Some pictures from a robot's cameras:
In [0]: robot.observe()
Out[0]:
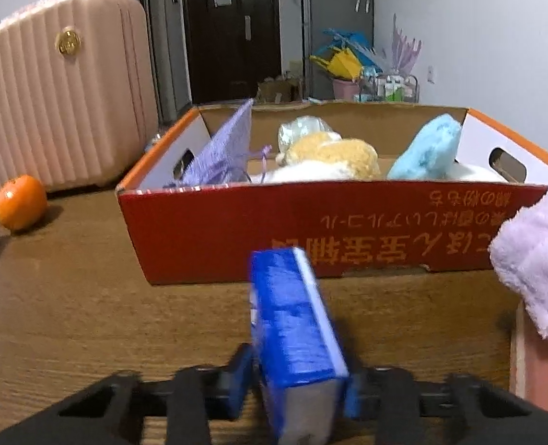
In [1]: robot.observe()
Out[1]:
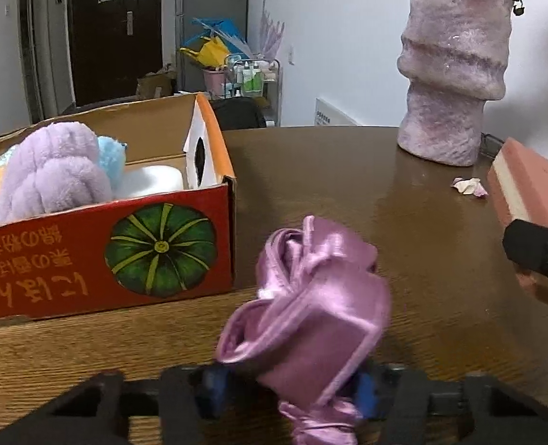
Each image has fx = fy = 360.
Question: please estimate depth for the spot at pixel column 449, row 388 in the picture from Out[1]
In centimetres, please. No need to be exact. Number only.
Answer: 8

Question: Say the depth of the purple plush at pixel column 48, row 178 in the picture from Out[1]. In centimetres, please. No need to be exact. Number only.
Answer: 14

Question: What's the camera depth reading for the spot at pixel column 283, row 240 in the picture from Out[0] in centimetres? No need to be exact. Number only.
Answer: 21

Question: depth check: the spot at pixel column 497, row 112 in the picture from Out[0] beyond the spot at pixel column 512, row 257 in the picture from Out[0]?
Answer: yes

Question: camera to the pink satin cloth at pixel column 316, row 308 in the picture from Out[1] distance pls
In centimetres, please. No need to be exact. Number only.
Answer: 10

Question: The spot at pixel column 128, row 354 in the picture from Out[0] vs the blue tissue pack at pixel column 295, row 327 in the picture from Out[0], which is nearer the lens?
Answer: blue tissue pack at pixel column 295, row 327 in the picture from Out[0]

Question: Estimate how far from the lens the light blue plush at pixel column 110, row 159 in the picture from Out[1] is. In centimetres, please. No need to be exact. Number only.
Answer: 24

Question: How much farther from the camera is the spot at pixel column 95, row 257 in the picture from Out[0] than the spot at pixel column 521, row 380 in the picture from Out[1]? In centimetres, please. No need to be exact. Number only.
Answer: 12

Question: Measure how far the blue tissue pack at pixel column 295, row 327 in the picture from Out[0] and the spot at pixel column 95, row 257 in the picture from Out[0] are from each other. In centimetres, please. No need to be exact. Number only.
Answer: 22

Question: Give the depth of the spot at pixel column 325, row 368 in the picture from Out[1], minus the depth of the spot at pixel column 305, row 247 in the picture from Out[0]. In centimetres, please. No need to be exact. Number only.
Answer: -11

